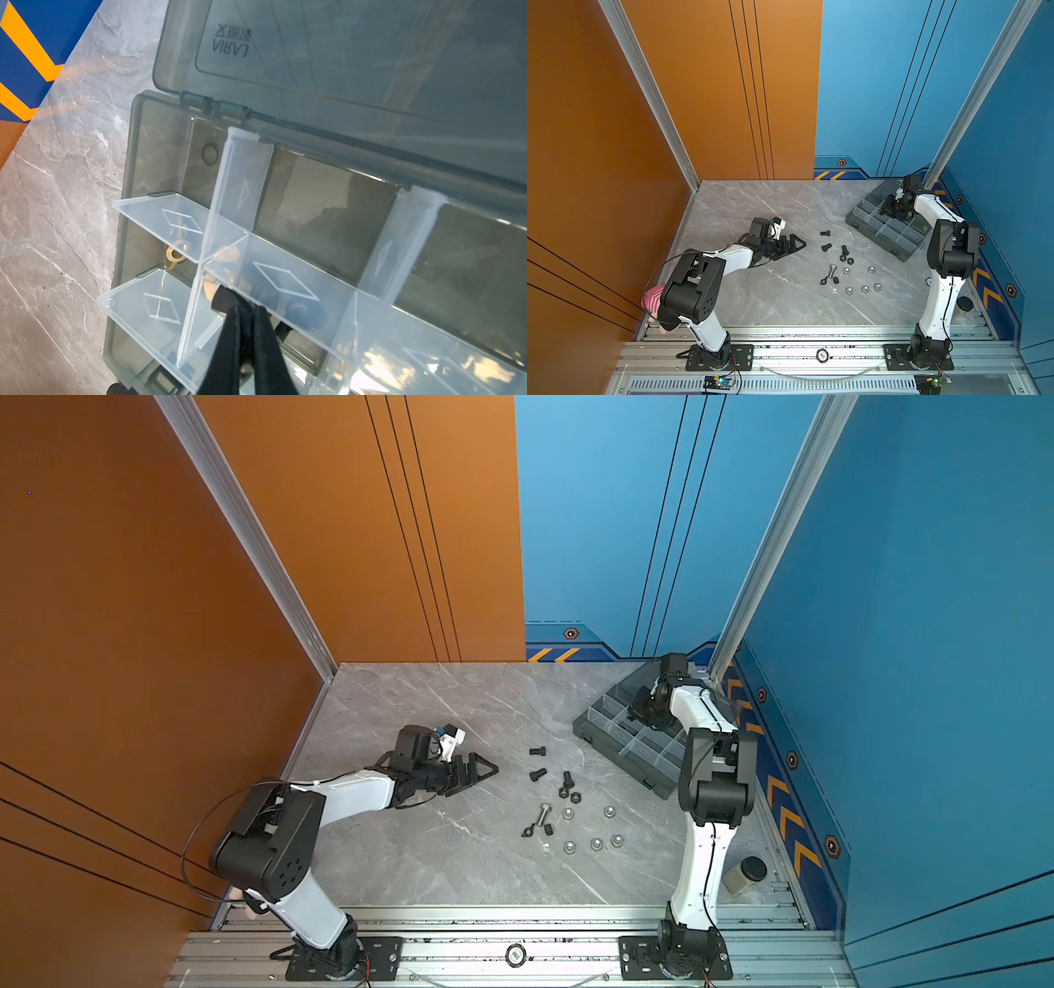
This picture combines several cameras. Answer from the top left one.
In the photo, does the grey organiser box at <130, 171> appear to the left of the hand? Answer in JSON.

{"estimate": true}

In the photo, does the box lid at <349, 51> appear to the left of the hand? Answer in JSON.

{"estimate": false}

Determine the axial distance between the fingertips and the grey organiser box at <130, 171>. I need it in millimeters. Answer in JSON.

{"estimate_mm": 70}

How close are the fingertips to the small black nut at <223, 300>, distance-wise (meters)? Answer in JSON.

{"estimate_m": 0.014}

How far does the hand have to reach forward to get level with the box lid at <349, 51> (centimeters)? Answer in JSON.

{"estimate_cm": 7.5}

